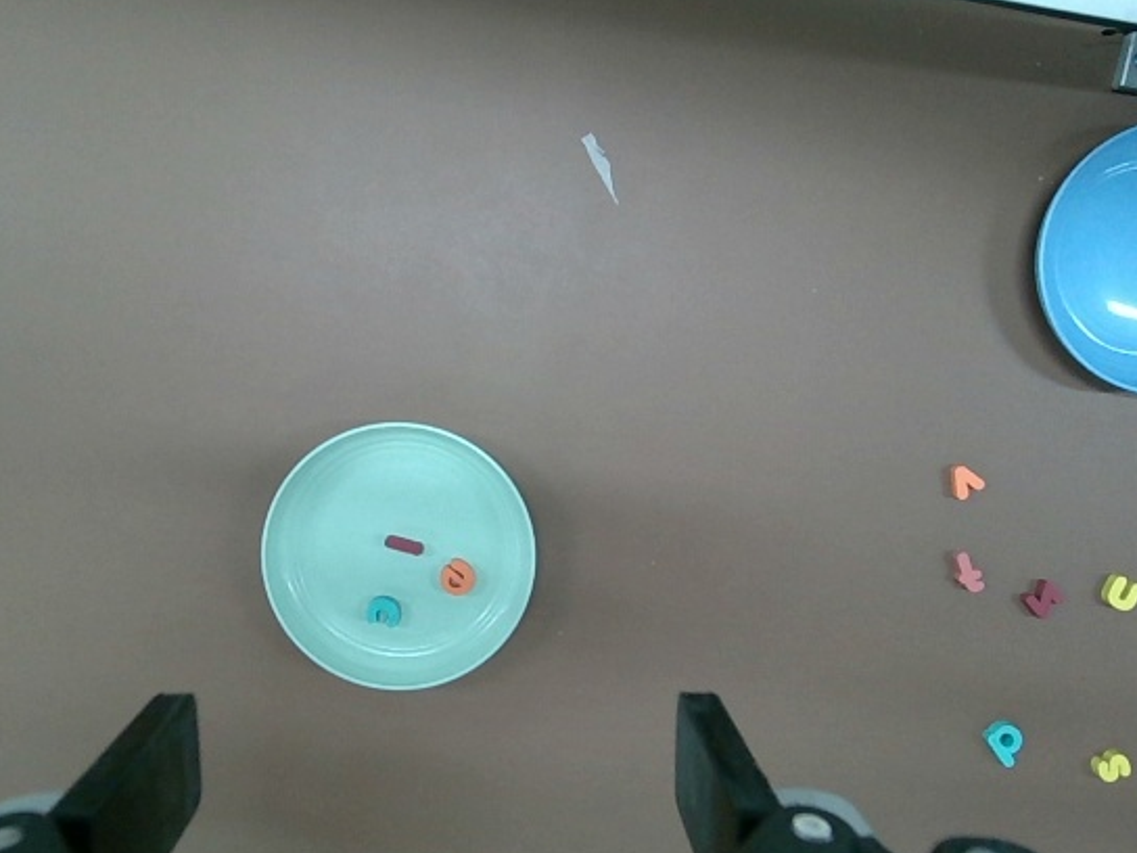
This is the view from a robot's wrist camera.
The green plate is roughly 19.7 cm across.
